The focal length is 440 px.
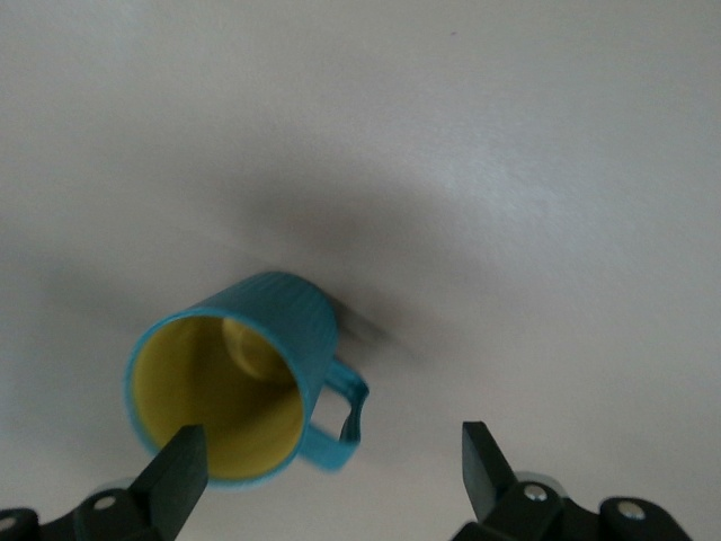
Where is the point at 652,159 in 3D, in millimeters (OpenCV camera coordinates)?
(157, -61, 235)

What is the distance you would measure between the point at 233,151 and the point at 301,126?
0.144 feet

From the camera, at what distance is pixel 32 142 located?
27.4cm

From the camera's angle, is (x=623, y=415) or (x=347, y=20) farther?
(x=623, y=415)

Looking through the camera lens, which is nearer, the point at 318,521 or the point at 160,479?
the point at 160,479

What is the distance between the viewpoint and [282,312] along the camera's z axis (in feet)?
0.70

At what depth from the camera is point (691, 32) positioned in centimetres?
22.1

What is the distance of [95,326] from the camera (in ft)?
0.97

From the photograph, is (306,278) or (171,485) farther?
(306,278)

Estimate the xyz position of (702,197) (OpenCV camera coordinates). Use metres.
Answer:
(0.185, -0.041, 0.236)

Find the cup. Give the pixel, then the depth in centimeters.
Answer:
[241,371], 27.6 centimeters

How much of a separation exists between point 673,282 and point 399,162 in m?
0.17

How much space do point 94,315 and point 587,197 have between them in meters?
0.32

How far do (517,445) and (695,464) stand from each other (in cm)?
10.6

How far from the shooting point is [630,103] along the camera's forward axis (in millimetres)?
231

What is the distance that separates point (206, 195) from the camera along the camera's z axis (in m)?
0.27

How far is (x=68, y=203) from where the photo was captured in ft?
0.92

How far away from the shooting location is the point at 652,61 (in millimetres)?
226
